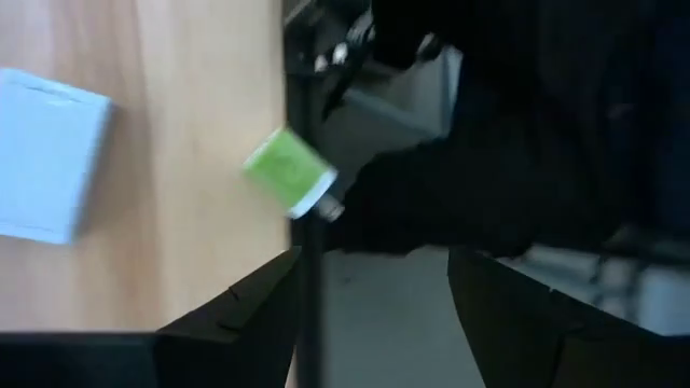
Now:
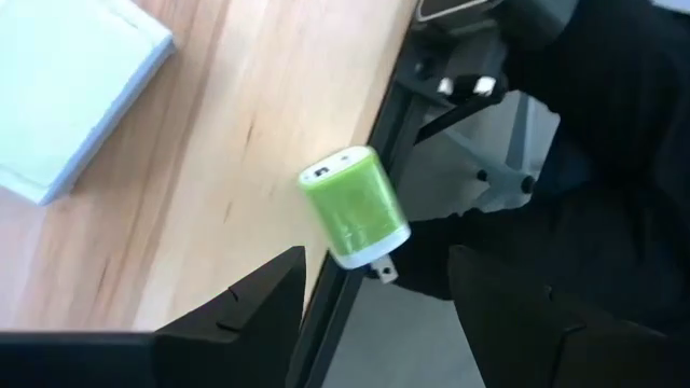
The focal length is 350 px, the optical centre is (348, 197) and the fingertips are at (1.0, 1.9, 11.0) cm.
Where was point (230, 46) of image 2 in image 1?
[157, 91]
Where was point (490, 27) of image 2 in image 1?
[327, 12]
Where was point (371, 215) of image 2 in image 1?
[301, 169]
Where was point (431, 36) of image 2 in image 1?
[298, 30]
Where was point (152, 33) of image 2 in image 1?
[96, 102]
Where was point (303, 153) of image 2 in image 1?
[240, 149]
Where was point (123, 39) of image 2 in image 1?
[70, 112]
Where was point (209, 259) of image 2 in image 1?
[202, 252]
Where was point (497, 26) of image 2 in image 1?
[328, 10]
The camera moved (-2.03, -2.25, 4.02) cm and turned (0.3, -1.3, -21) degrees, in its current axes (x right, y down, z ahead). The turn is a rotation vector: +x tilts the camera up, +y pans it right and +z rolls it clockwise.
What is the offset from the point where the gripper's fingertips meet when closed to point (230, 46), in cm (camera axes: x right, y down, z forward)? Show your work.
Match in image 1: (157, 91)
Lens distortion: small, but the point shifts too little to triangulate reliably
Estimated depth ≈ 11.5 cm
Right of the camera = (x − centre x) × depth ÷ focal length = (230 − 348) × 11.5 ÷ 350 = -3.9 cm
Down from the camera = (y − centre y) × depth ÷ focal length = (46 − 197) × 11.5 ÷ 350 = -5.0 cm
Offset = (right, down, depth) − fingertips = (-3.9, -5.0, 11.5) − (1.0, 1.9, 11.0) = (-4.9, -6.9, 0.5) cm
Between the fingers? no
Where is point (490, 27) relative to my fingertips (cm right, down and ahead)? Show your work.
Match in image 1: (327, 12)
Lens distortion: small
Corrected for the turn = (327, 12) rotated by (-0.3, 1.3, 21) degrees = (402, 20)
Disparity in x = 402 − 490 = -88 px
Pixels from centre = 402 − 348 = 54 px
Depth = (focal length × move right − pixels from centre × move ahead) ÷ disparity = (350 × (-2.03) − 54 × 4.02) ÷ (-88) = (-710.5 − 217.08) ÷ (-88) = -927.58 ÷ (-88) = 10.5 cm
Right of the camera = (x − centre x) × depth ÷ focal length = (490 − 348) × 10.5 ÷ 350 = 4.3 cm
Down from the camera = (y − centre y) × depth ÷ focal length = (27 − 197) × 10.5 ÷ 350 = -5.1 cm
Offset = (right, down, depth) − fingertips = (4.3, -5.1, 10.5) − (1.0, 1.9, 11.0) = (3.3, -7.0, -0.5) cm
Between the fingers? no
